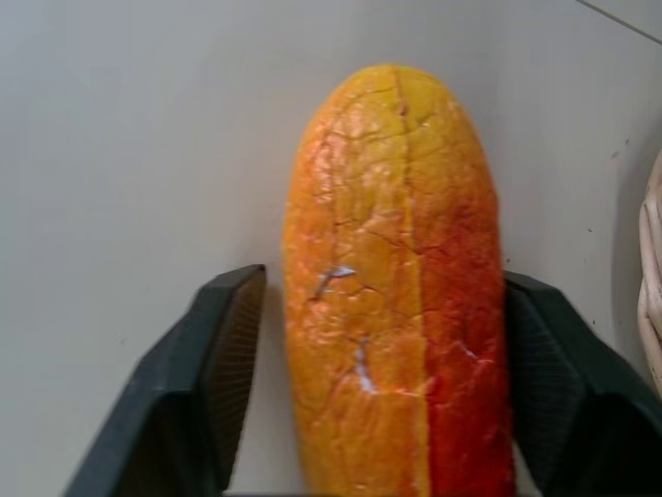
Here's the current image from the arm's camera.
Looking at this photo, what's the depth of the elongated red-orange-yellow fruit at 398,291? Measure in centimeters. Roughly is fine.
approximately 7 cm
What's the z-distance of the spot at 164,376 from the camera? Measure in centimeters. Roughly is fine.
approximately 6 cm
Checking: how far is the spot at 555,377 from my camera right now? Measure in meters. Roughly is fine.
approximately 0.06 m
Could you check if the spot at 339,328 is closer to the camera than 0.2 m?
yes
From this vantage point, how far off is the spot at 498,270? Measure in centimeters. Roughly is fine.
approximately 8 cm
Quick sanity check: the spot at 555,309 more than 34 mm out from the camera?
yes
